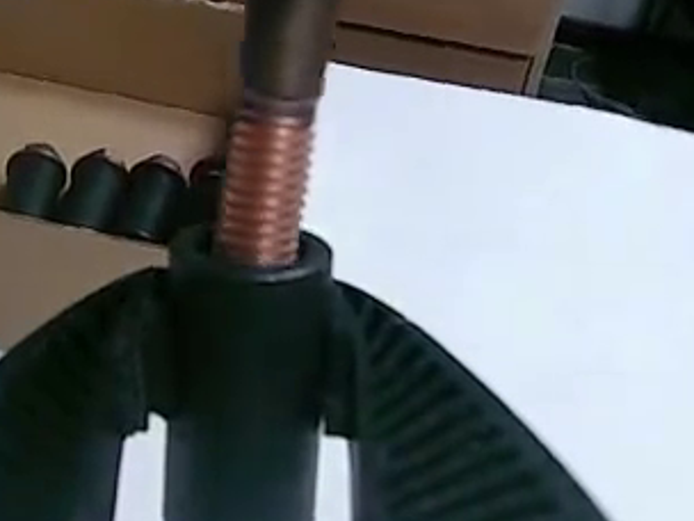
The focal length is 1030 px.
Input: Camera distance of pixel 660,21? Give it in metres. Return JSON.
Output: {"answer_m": 1.633}
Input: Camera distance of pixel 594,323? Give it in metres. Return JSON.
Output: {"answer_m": 0.336}
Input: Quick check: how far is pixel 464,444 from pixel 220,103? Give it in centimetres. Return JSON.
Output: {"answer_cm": 30.1}
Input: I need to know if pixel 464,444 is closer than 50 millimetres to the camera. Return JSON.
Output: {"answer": false}
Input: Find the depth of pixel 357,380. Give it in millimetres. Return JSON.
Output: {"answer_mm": 115}
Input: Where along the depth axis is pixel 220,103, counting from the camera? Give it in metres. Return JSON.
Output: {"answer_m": 0.388}
